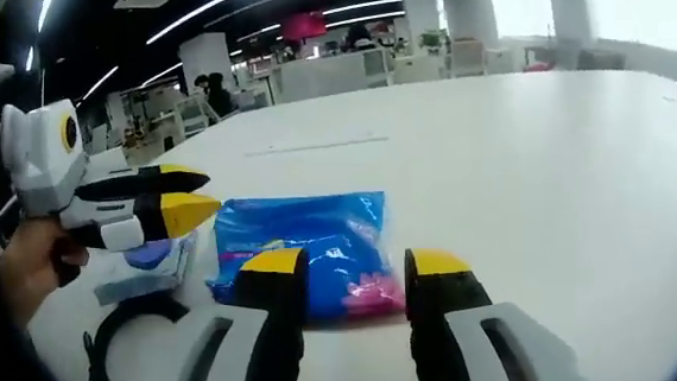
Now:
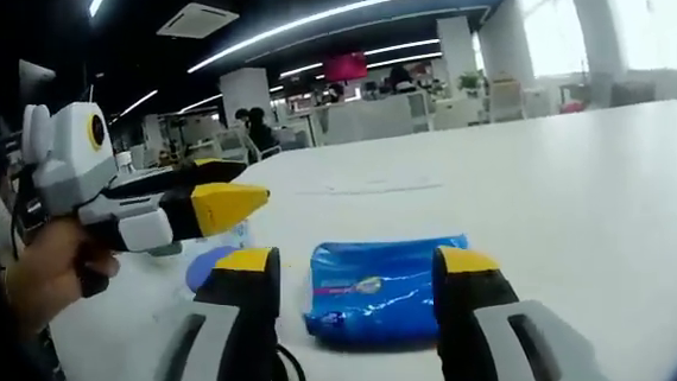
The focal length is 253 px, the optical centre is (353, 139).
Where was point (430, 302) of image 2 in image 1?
[337, 273]
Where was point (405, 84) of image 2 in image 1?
[364, 42]
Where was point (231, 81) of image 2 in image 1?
[190, 48]
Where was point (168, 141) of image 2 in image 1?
[131, 118]
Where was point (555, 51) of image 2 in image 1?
[521, 14]
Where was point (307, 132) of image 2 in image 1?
[266, 93]
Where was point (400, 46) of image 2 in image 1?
[361, 5]
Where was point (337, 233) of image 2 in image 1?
[269, 192]
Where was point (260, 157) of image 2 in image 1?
[219, 121]
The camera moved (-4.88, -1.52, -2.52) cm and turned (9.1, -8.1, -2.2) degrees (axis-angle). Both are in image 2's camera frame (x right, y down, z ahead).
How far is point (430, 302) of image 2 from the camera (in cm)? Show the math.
Same point in image 1: (337, 273)
Lens distortion: too large to triangulate
Depth by eye: about 14.5 cm
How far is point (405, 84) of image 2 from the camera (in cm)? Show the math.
Same point in image 1: (364, 42)
Lens distortion: small
Without the rotation = (364, 42) rotated by (-9.1, 8.1, 2.2) degrees = (402, 86)
Parallax in x = 402 - 405 = -3 px, too small to triangulate
Depth by eye: about 262.5 cm
